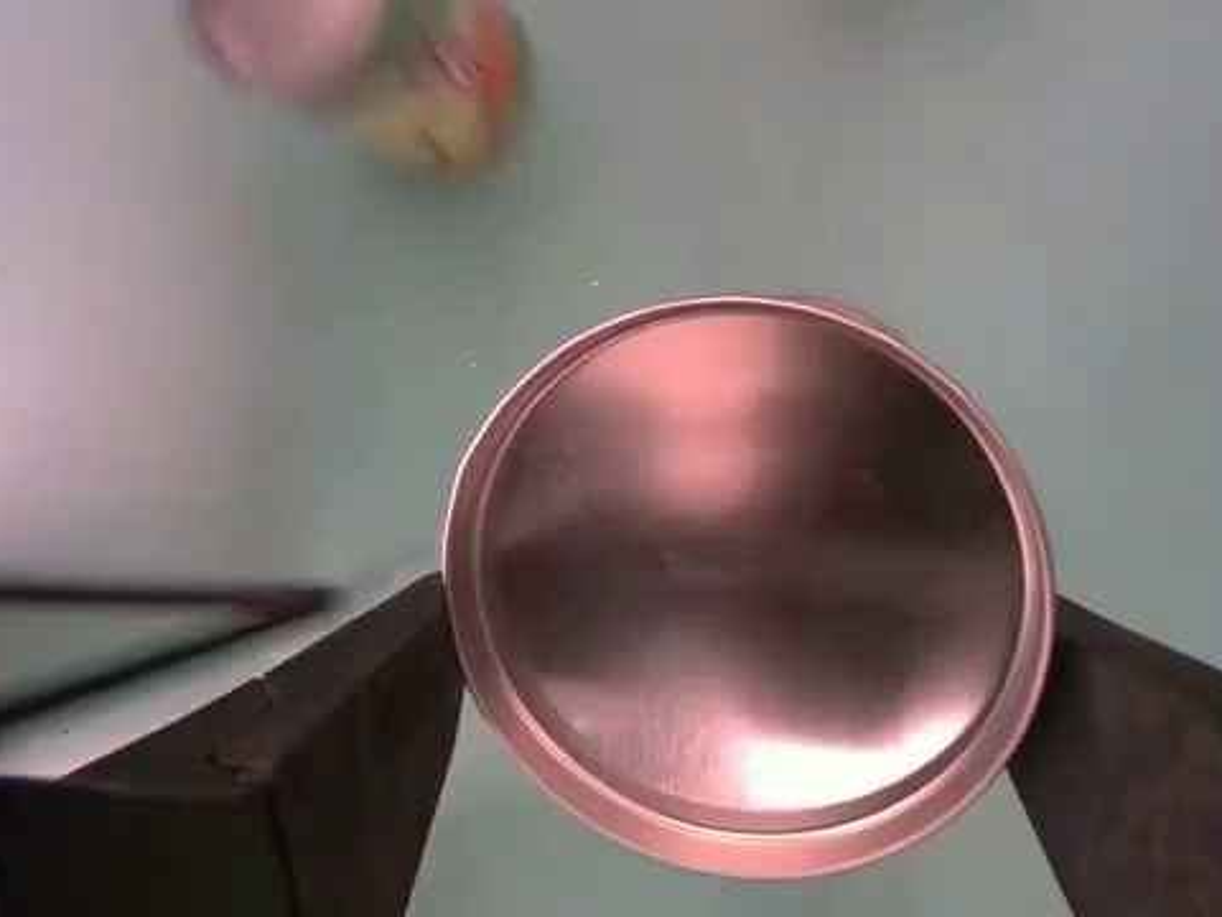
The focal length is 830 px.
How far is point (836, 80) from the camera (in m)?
0.246
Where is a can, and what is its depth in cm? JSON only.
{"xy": [403, 67], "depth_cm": 21.1}
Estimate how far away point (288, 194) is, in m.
0.306
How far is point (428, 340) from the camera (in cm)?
29.2
